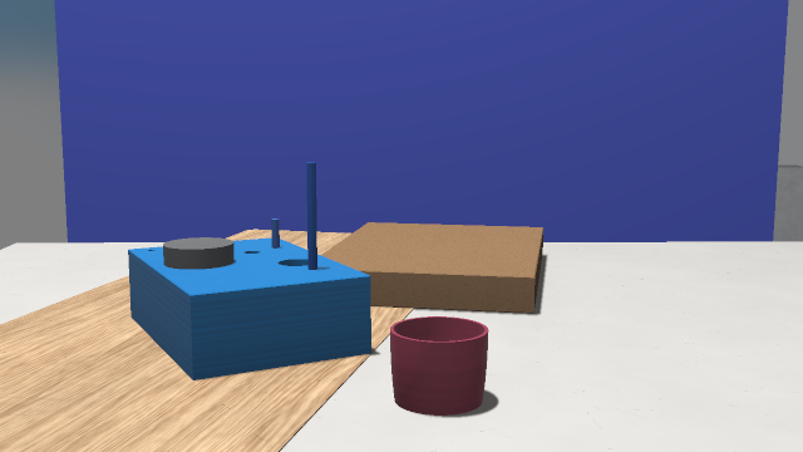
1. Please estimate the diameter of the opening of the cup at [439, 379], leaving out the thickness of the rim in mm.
44
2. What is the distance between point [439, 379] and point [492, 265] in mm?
233
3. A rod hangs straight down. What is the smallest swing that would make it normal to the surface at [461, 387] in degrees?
85
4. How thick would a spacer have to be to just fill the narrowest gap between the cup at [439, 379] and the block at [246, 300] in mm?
59
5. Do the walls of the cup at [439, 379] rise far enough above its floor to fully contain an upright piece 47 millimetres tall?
No.
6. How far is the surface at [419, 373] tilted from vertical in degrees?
3
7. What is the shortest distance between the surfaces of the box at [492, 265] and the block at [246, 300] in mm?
11
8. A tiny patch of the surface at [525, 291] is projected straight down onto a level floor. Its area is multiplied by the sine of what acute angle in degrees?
0
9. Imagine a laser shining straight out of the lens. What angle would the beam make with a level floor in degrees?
9
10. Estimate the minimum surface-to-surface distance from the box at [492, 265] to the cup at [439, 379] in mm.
153
